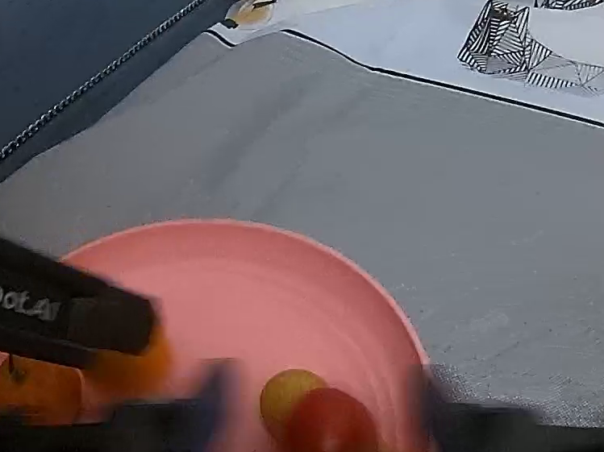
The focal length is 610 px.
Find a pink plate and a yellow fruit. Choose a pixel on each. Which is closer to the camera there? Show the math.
Pink plate: pixel (269, 299), depth ~ 26.7 cm
Yellow fruit: pixel (282, 390), depth ~ 21.5 cm
Compare the depths: 21.5 < 26.7
Answer: yellow fruit
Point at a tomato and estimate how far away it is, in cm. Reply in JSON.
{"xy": [331, 437], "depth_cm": 18.0}
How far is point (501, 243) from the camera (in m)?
0.302
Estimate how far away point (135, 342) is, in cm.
12.8
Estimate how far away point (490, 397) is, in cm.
23.8
